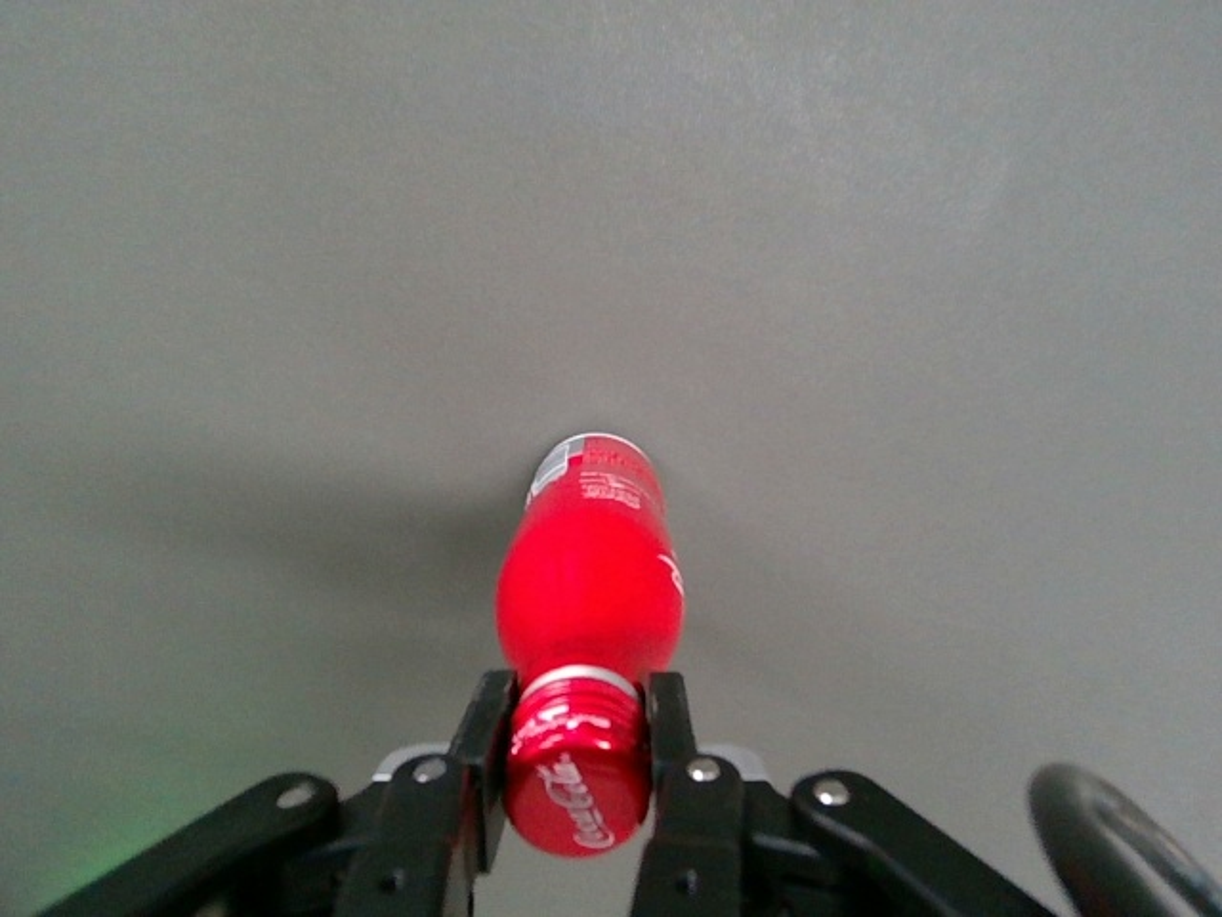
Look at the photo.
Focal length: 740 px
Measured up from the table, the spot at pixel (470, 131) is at 0.000 meters.
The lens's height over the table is 0.306 meters.
